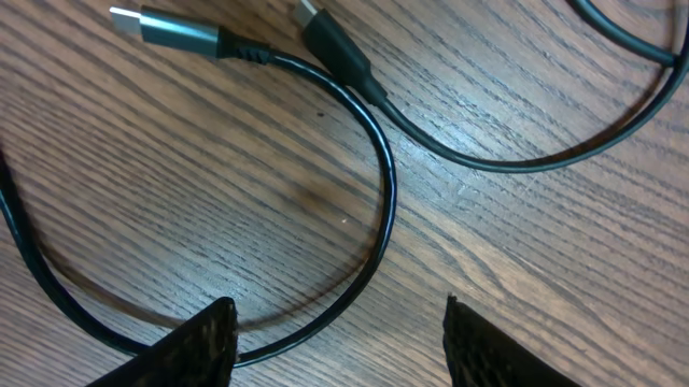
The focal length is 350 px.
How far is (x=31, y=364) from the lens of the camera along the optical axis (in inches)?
5.73

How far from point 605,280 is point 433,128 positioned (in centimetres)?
9.9

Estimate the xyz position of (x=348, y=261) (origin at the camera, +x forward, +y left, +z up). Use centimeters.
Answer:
(13.9, -0.1, -2.7)

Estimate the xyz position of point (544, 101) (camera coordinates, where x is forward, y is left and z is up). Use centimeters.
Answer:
(12.8, -7.3, 3.4)

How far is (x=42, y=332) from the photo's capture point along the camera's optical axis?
14.2cm

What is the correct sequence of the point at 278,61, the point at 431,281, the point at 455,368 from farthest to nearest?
the point at 431,281
the point at 278,61
the point at 455,368

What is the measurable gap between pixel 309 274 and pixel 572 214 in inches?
4.23

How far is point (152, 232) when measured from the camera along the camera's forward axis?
0.440 feet

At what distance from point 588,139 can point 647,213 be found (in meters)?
0.042

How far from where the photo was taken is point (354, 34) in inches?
4.76

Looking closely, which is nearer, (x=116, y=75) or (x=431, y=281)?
(x=116, y=75)

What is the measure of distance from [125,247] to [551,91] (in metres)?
0.172

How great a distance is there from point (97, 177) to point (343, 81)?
0.098 metres

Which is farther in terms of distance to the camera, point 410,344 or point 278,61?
point 410,344

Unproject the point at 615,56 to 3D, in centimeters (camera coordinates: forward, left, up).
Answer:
(12.6, -9.8, 5.0)

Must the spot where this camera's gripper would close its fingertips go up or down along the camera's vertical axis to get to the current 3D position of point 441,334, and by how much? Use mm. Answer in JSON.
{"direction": "down", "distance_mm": 26}

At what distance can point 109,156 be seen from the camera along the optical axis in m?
0.127

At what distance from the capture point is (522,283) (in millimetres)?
144

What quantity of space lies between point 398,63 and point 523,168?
6.0 centimetres

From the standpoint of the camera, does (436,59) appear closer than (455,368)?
No

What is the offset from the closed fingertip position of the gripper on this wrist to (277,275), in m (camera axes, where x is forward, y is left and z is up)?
(0.045, 0.026, 0.001)

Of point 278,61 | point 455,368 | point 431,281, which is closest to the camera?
point 455,368

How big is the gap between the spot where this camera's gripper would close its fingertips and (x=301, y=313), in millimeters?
54

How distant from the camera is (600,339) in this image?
0.498ft

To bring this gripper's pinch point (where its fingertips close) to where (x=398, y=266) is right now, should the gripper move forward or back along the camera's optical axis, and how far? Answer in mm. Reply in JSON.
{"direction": "forward", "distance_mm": 45}

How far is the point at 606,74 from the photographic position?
12.7cm

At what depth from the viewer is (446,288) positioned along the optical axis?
144 mm
